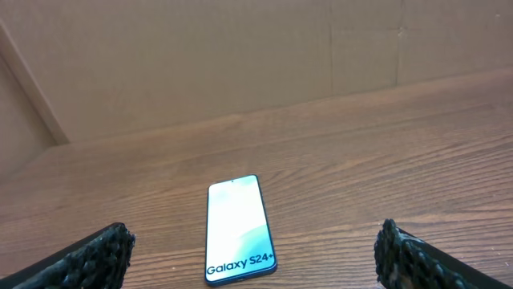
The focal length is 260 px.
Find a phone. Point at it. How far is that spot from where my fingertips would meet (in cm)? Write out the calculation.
Where the fingertips would meet: pixel (254, 237), depth ~ 9.5 cm
Phone: pixel (239, 250), depth ~ 28.4 cm
Forward = object depth - fingertip depth = 28.4 - 9.5 = 18.9 cm
Right of the fingertips ~ -1.8 cm
Down from the fingertips ~ 8.1 cm
Straight-line distance = sqrt(forward**2 + right**2 + down**2) = sqrt(18.9**2 + (-1.8)**2 + 8.1**2) = 20.6 cm
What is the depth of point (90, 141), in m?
0.649
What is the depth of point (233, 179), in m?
0.408
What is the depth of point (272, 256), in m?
0.269
